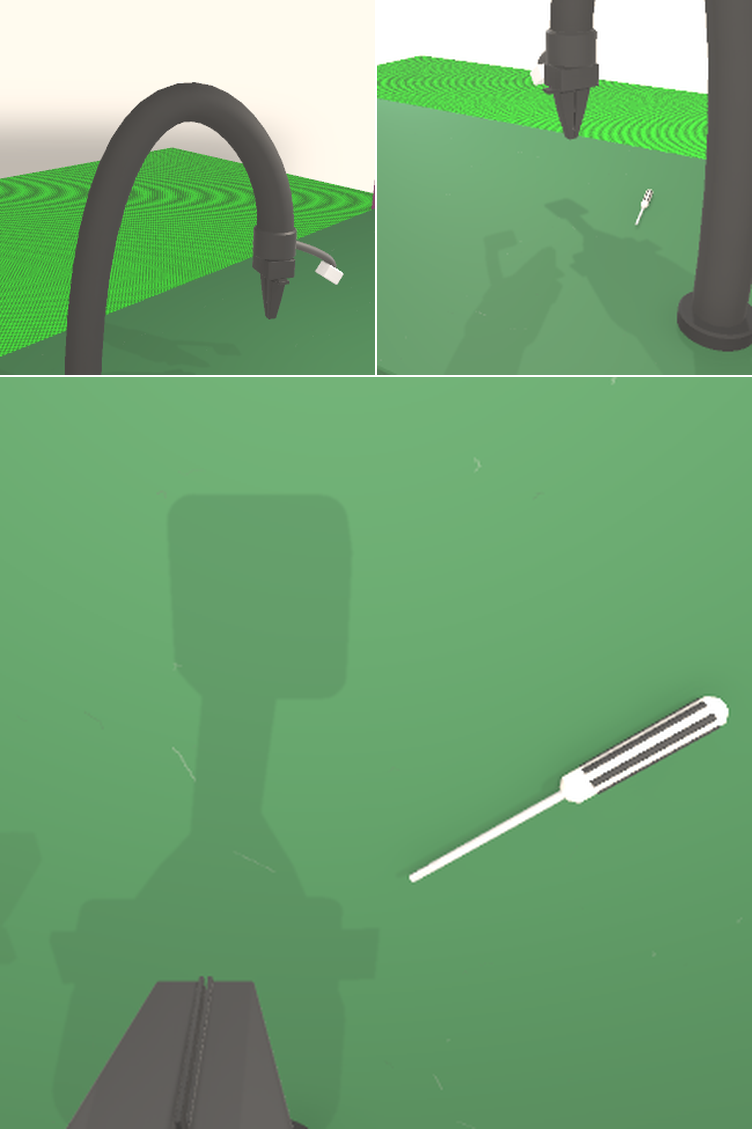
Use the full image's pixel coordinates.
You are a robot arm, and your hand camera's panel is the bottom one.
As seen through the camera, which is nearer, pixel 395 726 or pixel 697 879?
pixel 395 726

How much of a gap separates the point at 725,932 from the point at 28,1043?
1.093ft

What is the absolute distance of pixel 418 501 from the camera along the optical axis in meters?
0.190

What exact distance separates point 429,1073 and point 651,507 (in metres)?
0.294

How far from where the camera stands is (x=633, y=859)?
0.282 metres

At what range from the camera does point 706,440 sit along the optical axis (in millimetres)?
191

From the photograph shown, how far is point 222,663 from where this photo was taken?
21.1 cm

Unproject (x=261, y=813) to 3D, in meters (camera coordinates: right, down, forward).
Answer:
(-0.043, 0.022, 0.246)

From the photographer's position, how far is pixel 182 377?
6.52 inches

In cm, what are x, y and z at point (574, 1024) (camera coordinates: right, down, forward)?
(10.1, 13.8, 34.4)

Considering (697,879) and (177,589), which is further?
(697,879)

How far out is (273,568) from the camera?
0.196 meters

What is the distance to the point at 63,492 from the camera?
177mm

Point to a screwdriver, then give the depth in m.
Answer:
[614,765], 0.240 m

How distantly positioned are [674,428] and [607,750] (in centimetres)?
10.5

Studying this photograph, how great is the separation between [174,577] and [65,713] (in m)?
0.062

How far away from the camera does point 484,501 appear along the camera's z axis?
0.193 m
